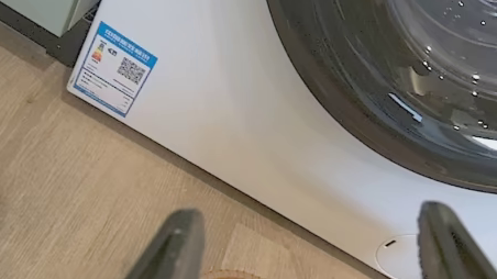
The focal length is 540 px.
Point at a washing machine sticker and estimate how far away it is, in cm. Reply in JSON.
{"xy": [114, 68], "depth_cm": 60.1}
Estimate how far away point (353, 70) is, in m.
0.512
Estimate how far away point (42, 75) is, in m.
0.664
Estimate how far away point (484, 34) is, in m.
0.513
